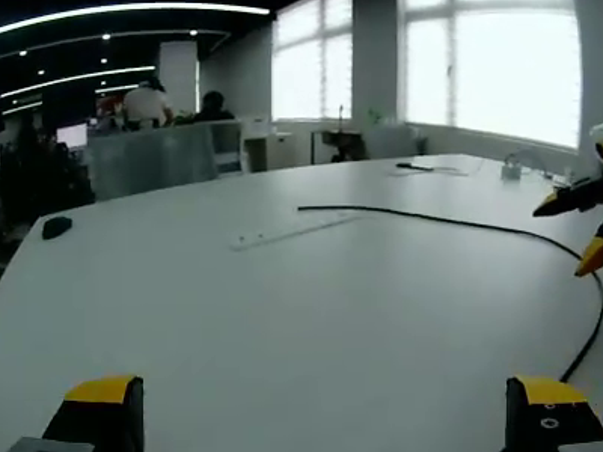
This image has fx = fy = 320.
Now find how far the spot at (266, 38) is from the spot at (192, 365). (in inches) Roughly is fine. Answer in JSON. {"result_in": 216}
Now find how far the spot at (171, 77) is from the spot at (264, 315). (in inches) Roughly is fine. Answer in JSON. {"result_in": 252}
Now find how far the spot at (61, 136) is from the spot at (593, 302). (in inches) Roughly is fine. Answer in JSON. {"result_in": 151}
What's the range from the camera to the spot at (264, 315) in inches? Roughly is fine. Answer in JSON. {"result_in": 13}
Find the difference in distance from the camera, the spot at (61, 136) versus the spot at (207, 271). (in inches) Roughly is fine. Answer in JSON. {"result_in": 82}
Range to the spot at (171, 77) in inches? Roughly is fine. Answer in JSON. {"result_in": 212}
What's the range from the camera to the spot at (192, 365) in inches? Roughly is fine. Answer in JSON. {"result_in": 10}
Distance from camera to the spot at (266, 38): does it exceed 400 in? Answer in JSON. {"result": false}
